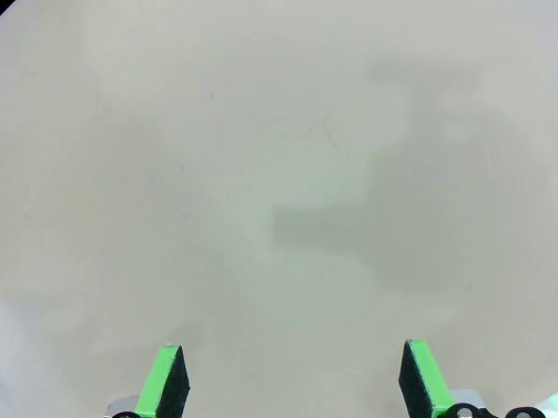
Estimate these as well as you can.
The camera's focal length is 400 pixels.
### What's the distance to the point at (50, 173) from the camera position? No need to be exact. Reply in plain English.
The range from the camera to the point at (50, 173) is 0.33 metres.

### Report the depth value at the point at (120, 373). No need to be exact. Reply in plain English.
The distance from the camera to the point at (120, 373) comes out to 0.35 metres.

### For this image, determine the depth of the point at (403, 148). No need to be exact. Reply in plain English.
The distance from the camera to the point at (403, 148) comes out to 0.28 metres.

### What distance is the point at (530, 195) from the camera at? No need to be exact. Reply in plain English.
The distance from the camera to the point at (530, 195) comes out to 0.27 metres.

